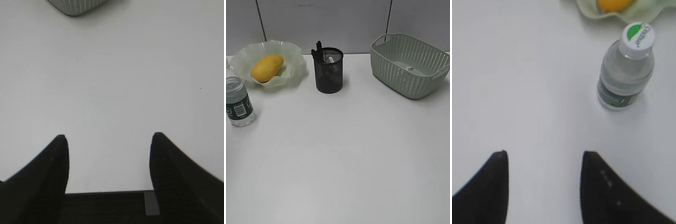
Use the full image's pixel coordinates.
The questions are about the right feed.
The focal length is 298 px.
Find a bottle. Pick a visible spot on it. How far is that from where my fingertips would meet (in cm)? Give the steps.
Where the fingertips would meet: pixel (542, 172), depth ≈ 12.0 cm
Bottle: pixel (625, 68), depth ≈ 32.6 cm
Ahead = object depth − fingertip depth = 32.6 − 12.0 = 20.6 cm
Right of the fingertips ≈ 9.5 cm
Down from the fingertips ≈ -5.9 cm
Straight-line distance = √(ahead² + right² + down²) = √(20.6² + 9.5² + (-5.9)²) = 23.4 cm
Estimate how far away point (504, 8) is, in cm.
51.3
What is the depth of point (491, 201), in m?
0.088
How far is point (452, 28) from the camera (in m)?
0.513
